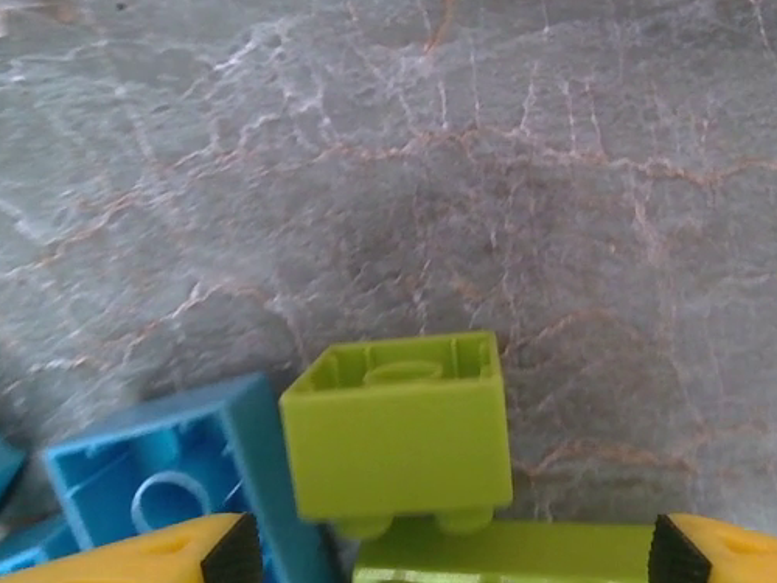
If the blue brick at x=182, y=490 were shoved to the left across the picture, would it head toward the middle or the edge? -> the edge
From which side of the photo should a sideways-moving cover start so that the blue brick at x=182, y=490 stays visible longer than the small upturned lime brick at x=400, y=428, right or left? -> right
